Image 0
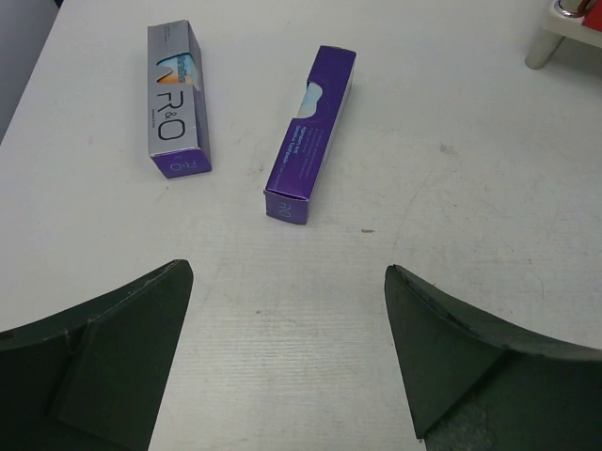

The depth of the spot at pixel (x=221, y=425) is 28 cm.
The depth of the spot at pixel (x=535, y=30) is 46 cm.
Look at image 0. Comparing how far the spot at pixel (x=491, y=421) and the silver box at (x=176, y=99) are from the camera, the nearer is the spot at pixel (x=491, y=421).
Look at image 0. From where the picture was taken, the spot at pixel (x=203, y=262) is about 33 cm away.
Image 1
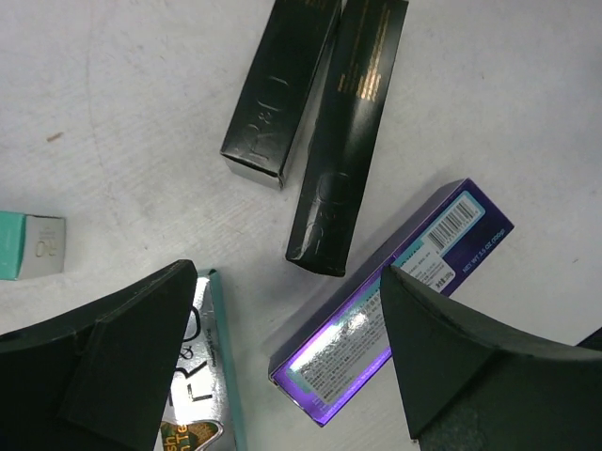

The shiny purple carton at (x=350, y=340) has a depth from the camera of 23 cm.
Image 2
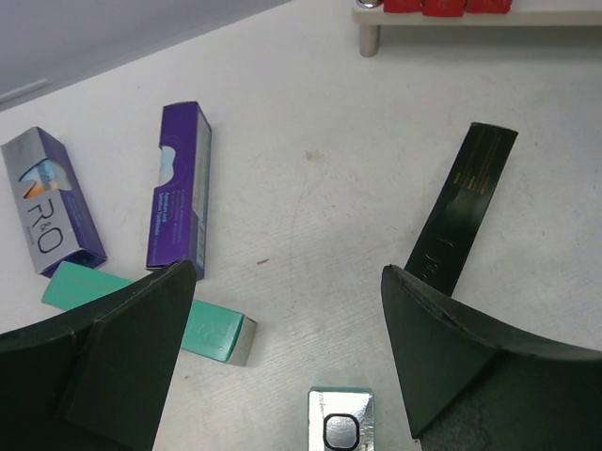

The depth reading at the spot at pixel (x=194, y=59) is 49 cm.
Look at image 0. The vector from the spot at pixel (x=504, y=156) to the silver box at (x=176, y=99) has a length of 34 cm.
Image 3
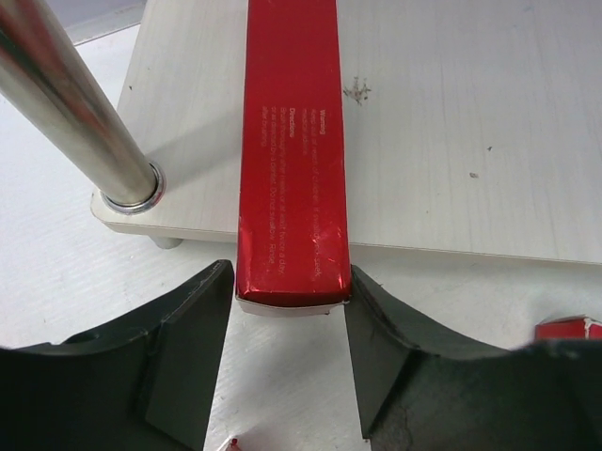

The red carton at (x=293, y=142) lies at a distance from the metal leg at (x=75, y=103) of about 7 cm.
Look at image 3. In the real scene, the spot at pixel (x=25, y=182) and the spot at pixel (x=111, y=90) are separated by 9 cm, point to point.
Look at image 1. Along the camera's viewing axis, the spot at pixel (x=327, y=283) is 27 cm out.
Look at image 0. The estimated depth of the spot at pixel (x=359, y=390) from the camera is 29 cm.
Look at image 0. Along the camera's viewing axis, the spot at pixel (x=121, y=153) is 39 cm out.
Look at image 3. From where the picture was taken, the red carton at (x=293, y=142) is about 14 cm away.
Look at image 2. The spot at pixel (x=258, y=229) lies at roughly 38 cm from the camera.
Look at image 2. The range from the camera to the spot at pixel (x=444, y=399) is 9 cm.
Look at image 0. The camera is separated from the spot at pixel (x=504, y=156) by 38 cm.
